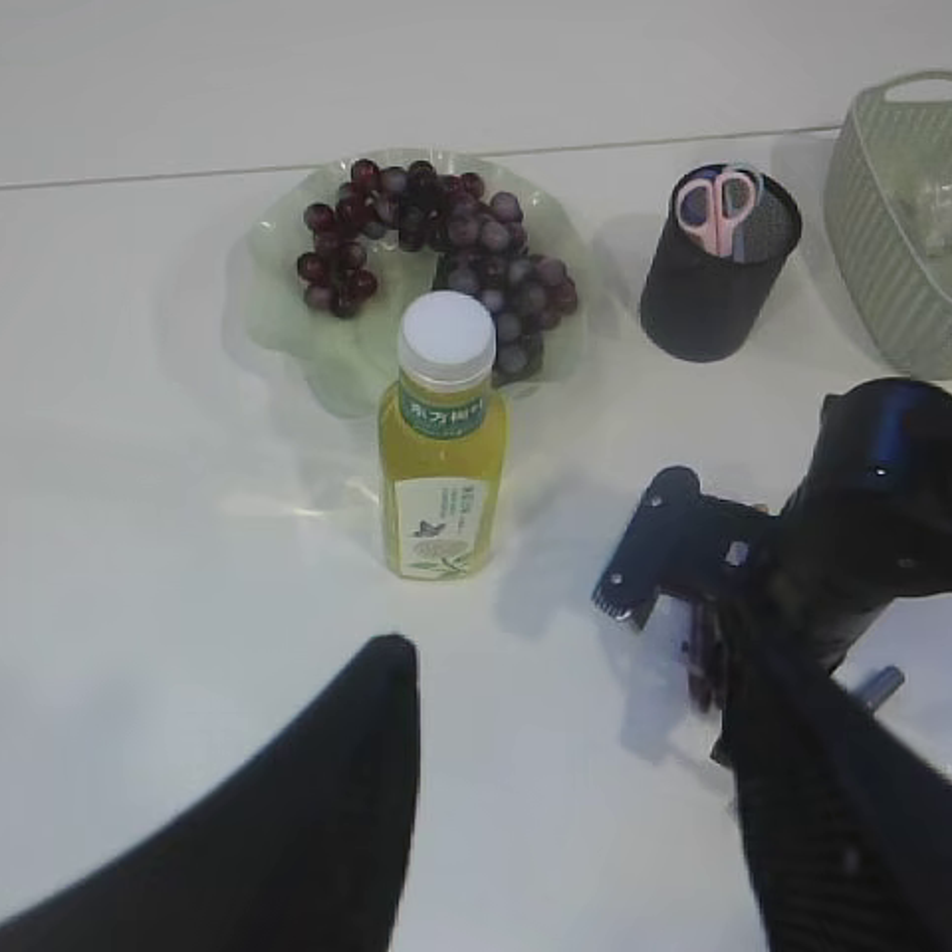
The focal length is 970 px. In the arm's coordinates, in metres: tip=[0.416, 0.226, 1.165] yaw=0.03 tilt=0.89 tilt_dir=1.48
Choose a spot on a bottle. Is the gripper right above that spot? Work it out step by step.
Bottle: at (445, 447)
Going straight down, the gripper lands at: (446, 925)
Offset right in the picture ≈ -0.019 m
Offset up in the picture ≈ 0.183 m
Picture right, in the arm's axes = (cos(yaw), sin(yaw)) = (cos(0.03), sin(0.03)) = (1.000, 0.030)
Picture up, in the arm's axes = (-sin(yaw), cos(yaw)) = (-0.030, 1.000)
Move = offset right · picture right + offset up · picture up = -0.019 · (1.000, 0.030) + 0.183 · (-0.030, 1.000) = (-0.024, 0.182) m
New position = tip + move = (0.416, 0.226) + (-0.024, 0.182) = (0.392, 0.408) m
Distance to move = √((-0.024)² + 0.182²) = 0.184 m
Lined up (within 0.02 m)? 0.184 ≥ 0.02, so no
